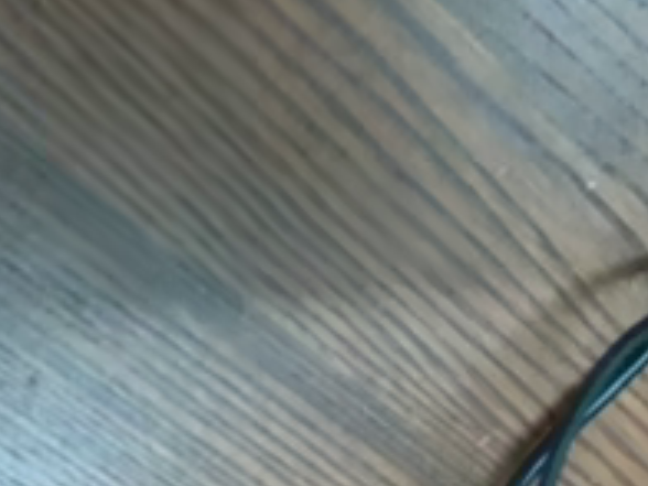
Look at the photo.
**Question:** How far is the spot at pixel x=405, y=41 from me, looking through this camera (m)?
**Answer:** Looks like 0.216 m.

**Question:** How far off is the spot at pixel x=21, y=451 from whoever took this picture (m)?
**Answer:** It's about 0.244 m away.

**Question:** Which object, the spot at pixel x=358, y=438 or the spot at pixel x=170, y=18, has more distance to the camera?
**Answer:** It's the spot at pixel x=358, y=438.

